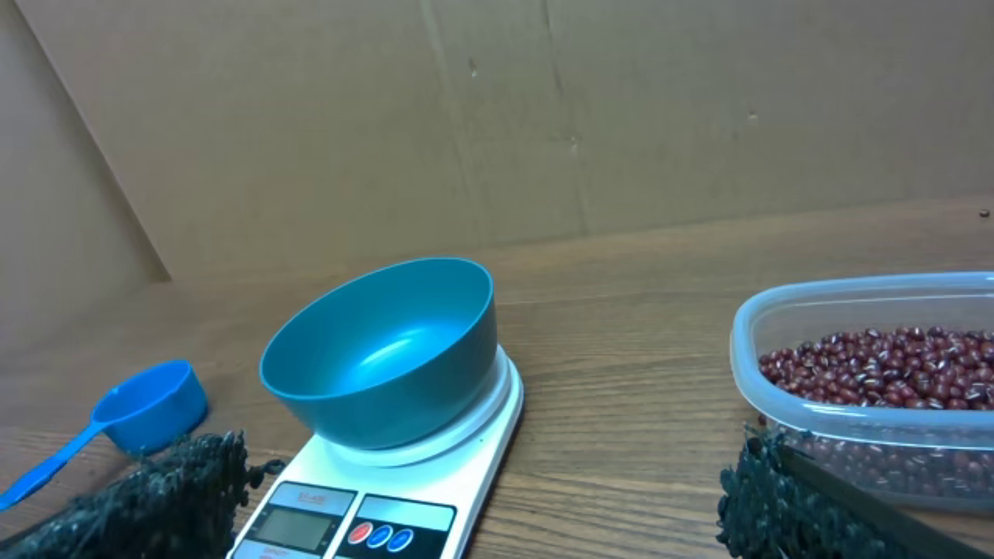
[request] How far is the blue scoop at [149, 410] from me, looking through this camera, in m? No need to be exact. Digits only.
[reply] 0.44
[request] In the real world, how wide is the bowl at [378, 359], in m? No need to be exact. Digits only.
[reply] 0.13
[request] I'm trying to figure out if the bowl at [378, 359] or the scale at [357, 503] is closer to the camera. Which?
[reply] scale
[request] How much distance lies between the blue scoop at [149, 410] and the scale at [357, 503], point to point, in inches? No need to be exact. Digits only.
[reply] 10
